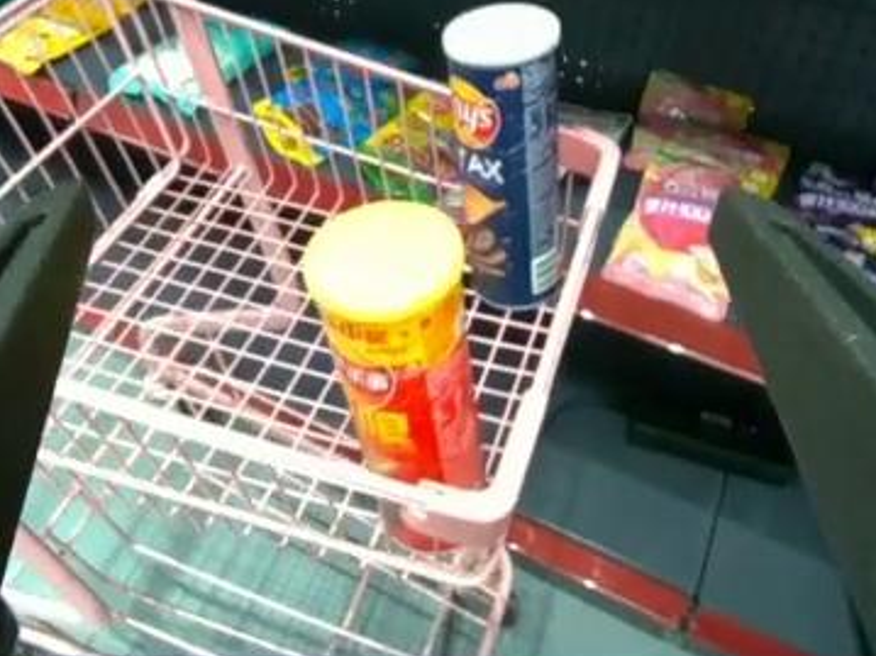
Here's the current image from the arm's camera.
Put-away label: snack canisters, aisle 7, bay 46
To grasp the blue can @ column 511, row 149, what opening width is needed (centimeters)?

I'd say 6.2 cm.

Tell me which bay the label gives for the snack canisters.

Bay 46

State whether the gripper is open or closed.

The gripper is open.

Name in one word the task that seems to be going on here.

Shopping

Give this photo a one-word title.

Groceries

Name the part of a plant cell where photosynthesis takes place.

The chloroplast

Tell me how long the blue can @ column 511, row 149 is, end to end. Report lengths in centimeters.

It measures roughly 21.0 cm.

